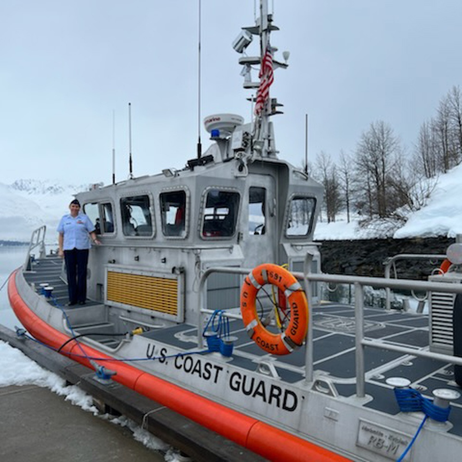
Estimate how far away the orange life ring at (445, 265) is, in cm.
456.2
